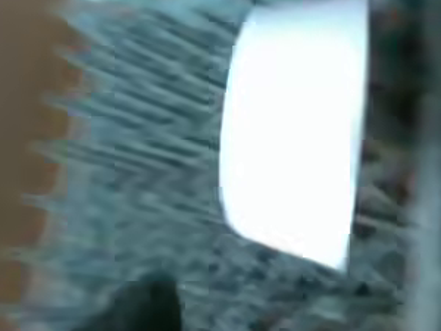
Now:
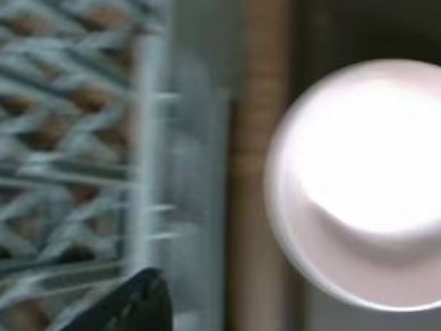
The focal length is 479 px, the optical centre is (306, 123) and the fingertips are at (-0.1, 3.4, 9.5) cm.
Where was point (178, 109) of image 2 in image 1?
out of view
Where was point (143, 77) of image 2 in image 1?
[422, 133]
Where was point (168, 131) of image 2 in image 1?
out of view
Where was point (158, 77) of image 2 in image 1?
[434, 132]
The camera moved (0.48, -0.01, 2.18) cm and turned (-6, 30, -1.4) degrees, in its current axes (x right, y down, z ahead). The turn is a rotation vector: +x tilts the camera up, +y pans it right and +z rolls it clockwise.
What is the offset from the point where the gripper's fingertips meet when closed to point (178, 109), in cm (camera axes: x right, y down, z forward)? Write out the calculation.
Same point in image 1: out of view, so can't triangulate
Estimated depth ≈ 22.5 cm
Right of the camera = (x - centre x) × depth / focal length = (178 - 306) × 22.5 / 479 = -6.0 cm
Down from the camera = (y - centre y) × depth / focal length = (109 - 123) × 22.5 / 479 = -0.7 cm
From the fingertips = (right, down, depth) - fingertips = (-6.0, -0.7, 22.5) - (-0.1, 3.4, 9.5) = (-5.9, -4.1, 13.0) cm
If I closed now, would that point be between the fingertips? no
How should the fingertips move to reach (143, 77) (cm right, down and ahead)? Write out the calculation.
Same point in image 1: (422, 133)
Lens distortion: small, but there's too little parallax to triangulate reliably
Estimated depth ≈ 20.2 cm
Right of the camera = (x - centre x) × depth / focal length = (143 - 306) × 20.2 / 479 = -6.9 cm
Down from the camera = (y - centre y) × depth / focal length = (77 - 123) × 20.2 / 479 = -1.9 cm
From the fingertips = (right, down, depth) - fingertips = (-6.9, -1.9, 20.2) - (-0.1, 3.4, 9.5) = (-6.8, -5.3, 10.7) cm
If I closed now, would that point be between the fingertips? no
